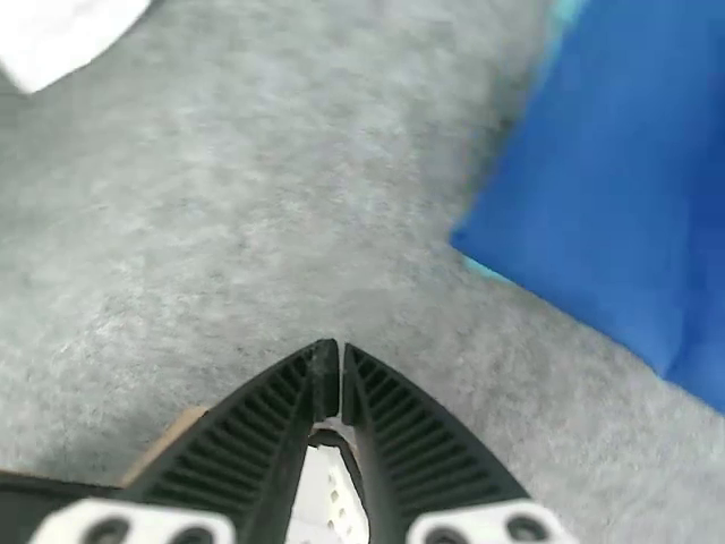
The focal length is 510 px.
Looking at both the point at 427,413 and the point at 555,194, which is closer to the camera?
the point at 427,413

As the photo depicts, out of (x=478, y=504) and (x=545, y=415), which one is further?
(x=545, y=415)

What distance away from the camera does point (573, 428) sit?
25.3 centimetres

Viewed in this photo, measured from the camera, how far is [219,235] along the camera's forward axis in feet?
0.730

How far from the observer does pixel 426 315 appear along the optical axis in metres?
0.234

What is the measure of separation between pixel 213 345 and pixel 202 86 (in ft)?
0.369

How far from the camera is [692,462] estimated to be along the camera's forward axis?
260 millimetres

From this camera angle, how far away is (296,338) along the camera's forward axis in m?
0.237

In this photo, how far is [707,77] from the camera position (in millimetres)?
178

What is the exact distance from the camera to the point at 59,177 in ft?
0.704

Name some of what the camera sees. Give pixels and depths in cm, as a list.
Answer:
- blue shirt [612,192]: 18.8 cm

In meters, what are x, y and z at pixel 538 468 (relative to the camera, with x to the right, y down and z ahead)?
(0.091, 0.101, 0.260)

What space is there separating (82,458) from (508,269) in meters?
0.223

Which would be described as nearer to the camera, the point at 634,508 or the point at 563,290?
the point at 563,290

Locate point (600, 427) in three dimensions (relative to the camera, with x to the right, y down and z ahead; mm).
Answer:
(119, 78, 253)

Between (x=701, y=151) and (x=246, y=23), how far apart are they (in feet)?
0.571

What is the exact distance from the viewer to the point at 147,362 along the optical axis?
9.45 inches

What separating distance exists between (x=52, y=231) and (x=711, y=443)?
0.328 meters
